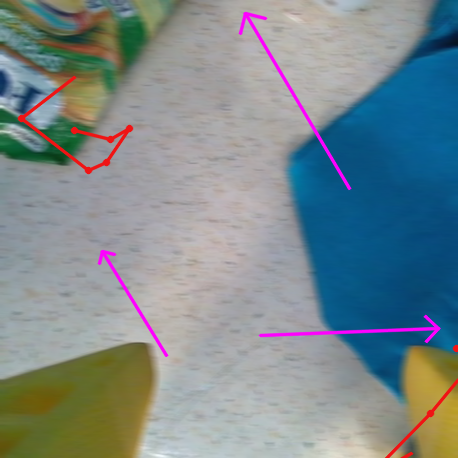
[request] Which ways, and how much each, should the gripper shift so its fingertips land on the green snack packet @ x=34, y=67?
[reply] That's 0.151 m to the left, 0.059 m up and 0.177 m forward.
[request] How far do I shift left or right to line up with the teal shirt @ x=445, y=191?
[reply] Something like 0.132 m to the right.
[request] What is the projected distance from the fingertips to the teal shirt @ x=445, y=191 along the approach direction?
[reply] Estimated 0.212 m.
